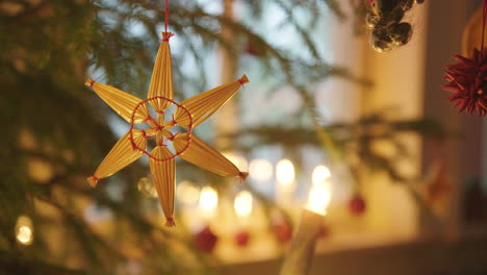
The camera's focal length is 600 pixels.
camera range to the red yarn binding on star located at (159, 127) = 28.4 cm.
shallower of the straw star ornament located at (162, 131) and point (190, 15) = The straw star ornament located at (162, 131).
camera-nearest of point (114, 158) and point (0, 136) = Point (114, 158).
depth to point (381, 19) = 26.9 cm.
